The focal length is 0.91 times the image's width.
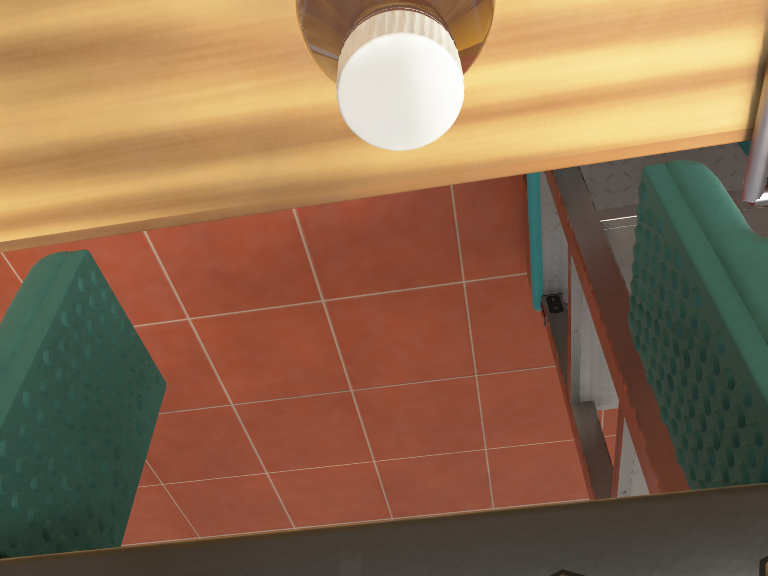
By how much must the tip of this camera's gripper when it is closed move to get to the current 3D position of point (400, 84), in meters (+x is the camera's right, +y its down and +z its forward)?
(0.006, -0.053, 0.052)

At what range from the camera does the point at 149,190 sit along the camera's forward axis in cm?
41.9

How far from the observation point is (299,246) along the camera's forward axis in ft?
4.569

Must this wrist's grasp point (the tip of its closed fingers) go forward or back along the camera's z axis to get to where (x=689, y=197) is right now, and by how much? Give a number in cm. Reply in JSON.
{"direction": "back", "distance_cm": 2.7}

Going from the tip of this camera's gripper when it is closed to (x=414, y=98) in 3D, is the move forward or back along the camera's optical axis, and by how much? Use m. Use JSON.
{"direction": "forward", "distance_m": 0.054}

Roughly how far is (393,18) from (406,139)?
0.103 ft

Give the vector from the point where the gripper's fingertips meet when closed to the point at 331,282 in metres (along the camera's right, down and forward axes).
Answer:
(-0.107, -0.012, 1.326)

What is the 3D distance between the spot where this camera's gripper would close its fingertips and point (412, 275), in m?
1.317

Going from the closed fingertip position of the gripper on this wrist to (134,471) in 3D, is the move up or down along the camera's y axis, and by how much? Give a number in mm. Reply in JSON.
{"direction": "down", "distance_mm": 34}

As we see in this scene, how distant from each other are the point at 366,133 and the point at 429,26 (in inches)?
1.27

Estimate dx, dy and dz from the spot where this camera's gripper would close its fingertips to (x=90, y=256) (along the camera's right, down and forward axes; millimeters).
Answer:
(-50, -6, -7)

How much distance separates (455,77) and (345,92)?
0.029 metres

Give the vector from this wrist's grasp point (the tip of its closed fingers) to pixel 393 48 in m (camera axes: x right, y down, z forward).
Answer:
(0.004, -0.060, 0.045)

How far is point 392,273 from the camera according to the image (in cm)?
144.2

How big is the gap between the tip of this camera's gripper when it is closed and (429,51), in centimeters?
7.7

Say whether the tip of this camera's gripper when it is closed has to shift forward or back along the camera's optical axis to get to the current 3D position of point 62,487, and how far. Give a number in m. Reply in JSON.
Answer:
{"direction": "back", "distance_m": 0.024}

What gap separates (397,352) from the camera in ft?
5.256

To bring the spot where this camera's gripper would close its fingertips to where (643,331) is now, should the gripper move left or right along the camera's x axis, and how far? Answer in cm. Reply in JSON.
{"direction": "right", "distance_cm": 4.8}

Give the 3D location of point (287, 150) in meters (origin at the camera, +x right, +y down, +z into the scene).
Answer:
(-0.055, -0.079, 0.402)

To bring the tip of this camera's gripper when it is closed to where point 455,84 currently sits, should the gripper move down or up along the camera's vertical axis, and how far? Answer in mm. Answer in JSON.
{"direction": "up", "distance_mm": 53}
